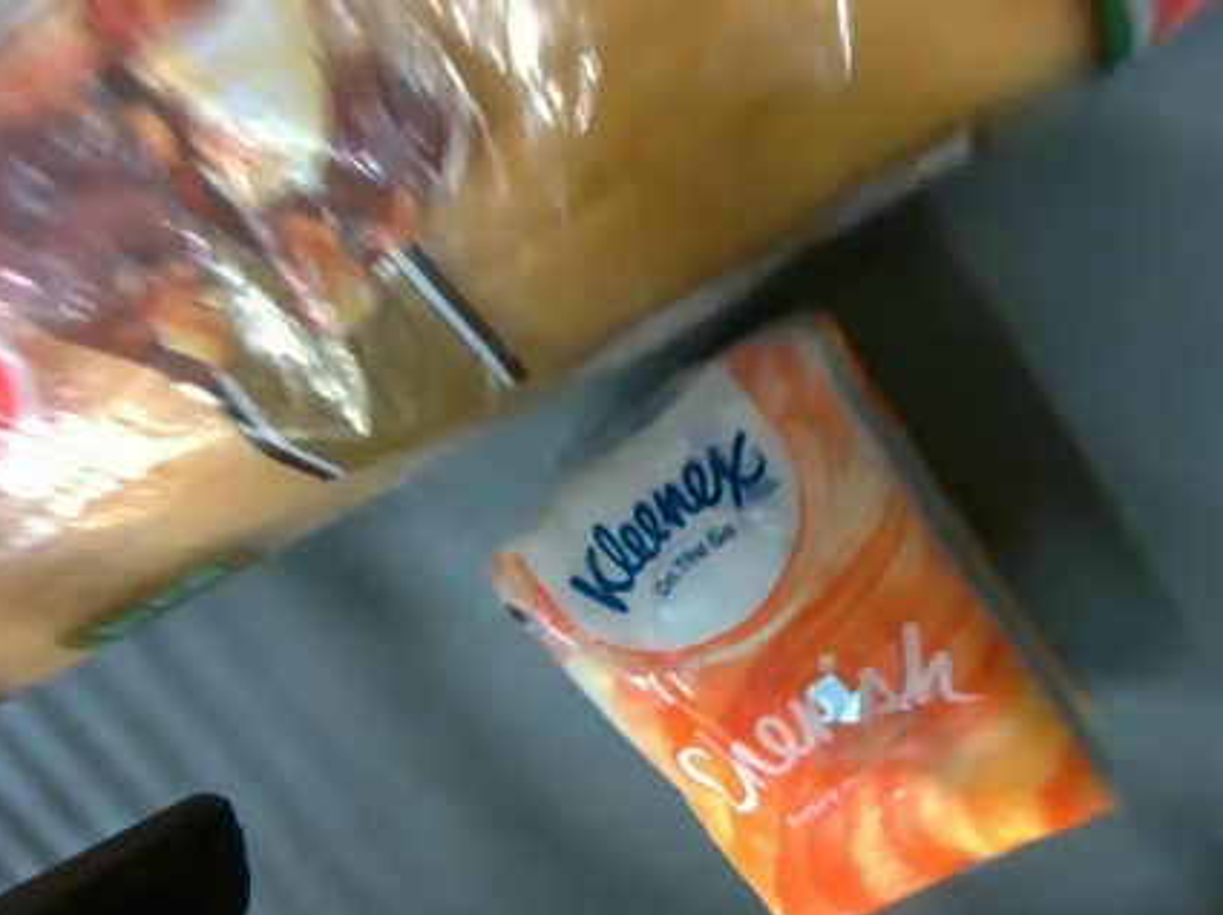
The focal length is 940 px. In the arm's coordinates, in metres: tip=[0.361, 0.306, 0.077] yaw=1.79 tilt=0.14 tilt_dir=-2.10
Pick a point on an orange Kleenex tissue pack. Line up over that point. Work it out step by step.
Orange Kleenex tissue pack: pixel (795, 677)
Spot straight below the gripper: (743, 703)
Error right in the picture ≈ 0.007 m
Error up in the picture ≈ 0.004 m
Picture right, in the arm's axes = (cos(yaw), sin(yaw)) = (cos(1.79), sin(1.79)) = (-0.217, 0.976)
Picture up, in the arm's axes = (-sin(yaw), cos(yaw)) = (-0.976, -0.217)
Move = error right * picture right + error up * picture up = 0.007 * (-0.217, 0.976) + 0.004 * (-0.976, -0.217) = (-0.005, 0.006) m
New position = tip + move = (0.361, 0.306) + (-0.005, 0.006) = (0.356, 0.312) m
Distance to move = sqrt((-0.005)^2 + 0.006^2) = 0.008 m
Lined up already (within 0.02 m)? 0.008 < 0.02, so yes
